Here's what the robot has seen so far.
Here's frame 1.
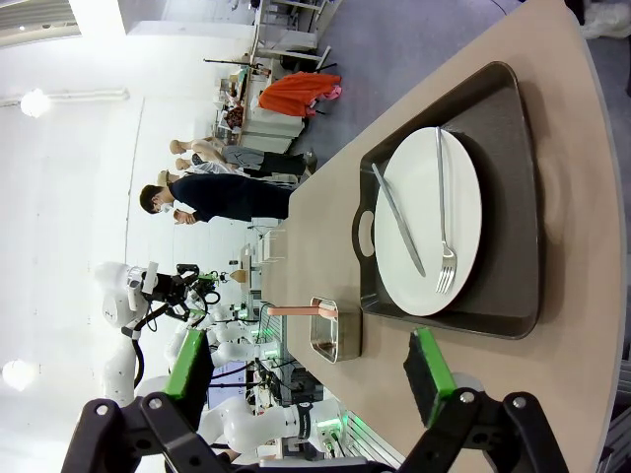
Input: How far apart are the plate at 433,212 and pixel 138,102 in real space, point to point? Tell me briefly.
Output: roughly 4.84 m
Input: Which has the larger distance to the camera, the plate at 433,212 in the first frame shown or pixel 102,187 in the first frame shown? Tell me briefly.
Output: pixel 102,187 in the first frame shown
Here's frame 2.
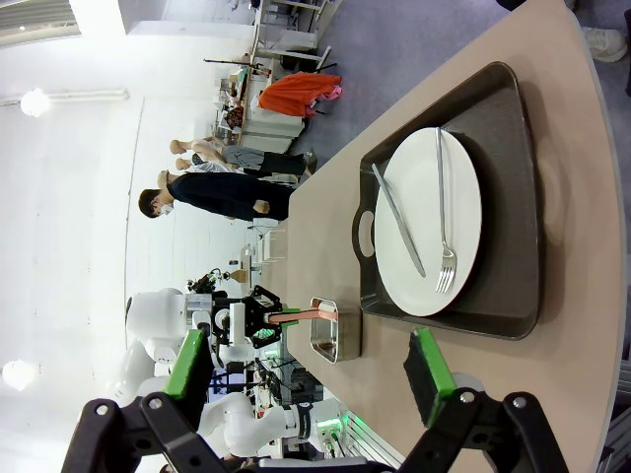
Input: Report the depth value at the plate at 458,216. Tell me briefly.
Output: 0.41 m, roughly.
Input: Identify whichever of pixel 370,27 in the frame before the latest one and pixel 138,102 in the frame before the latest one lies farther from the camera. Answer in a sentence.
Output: The farther one is pixel 138,102 in the frame before the latest one.
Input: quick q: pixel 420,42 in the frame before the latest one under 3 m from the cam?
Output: yes
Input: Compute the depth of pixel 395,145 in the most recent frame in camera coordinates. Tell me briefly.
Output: Around 0.56 m.
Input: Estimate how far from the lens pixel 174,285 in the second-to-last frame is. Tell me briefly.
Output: About 0.86 m from the camera.
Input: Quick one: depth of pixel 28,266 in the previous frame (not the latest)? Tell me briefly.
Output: Estimated at 3.62 m.
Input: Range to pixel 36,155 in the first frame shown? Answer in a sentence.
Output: I'd estimate 3.66 m.
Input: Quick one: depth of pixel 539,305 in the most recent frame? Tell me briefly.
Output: Around 0.28 m.
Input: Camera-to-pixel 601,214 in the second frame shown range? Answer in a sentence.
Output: It's 0.24 m away.
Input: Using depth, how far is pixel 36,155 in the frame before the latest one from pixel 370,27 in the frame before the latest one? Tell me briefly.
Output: About 4.40 m, straight-line.
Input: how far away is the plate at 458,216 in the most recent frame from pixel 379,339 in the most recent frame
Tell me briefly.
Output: Around 0.31 m, point to point.
